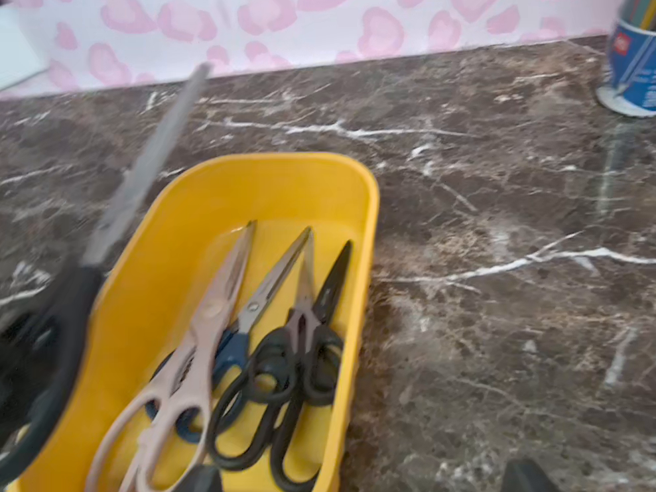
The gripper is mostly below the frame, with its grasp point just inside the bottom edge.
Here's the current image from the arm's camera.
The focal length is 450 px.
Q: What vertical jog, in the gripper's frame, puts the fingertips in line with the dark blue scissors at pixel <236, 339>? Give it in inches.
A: Down by 4.2 in
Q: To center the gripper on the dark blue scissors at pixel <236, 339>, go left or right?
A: Left
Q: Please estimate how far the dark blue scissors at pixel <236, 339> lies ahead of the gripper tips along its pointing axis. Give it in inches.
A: Approximately 7.1 in
